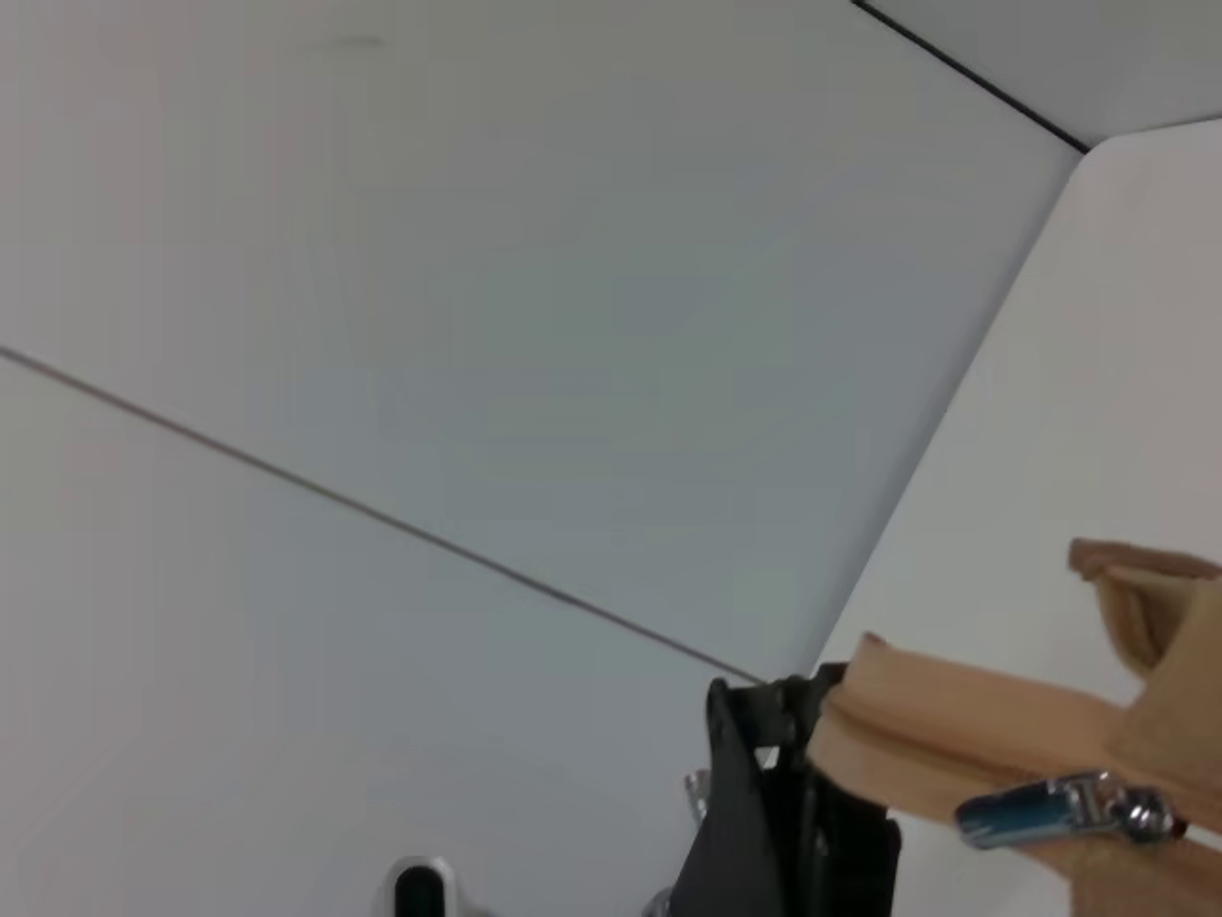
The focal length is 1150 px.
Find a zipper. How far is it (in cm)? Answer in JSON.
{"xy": [1070, 812], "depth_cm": 23.7}
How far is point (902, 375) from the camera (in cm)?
75.6
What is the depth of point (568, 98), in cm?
67.3
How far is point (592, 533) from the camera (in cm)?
72.8
